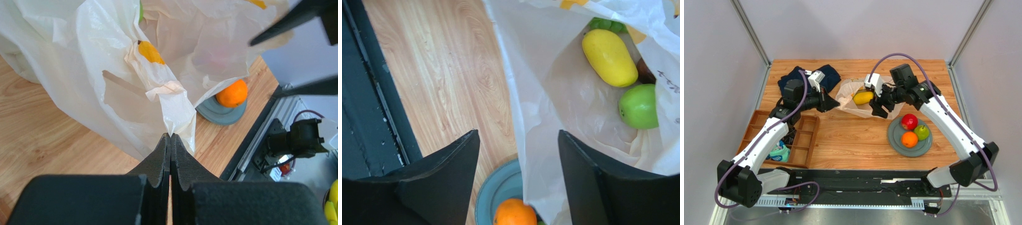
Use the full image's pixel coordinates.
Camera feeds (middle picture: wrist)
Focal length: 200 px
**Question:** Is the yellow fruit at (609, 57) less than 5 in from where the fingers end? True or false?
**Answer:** false

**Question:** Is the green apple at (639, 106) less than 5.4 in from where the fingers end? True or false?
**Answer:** false

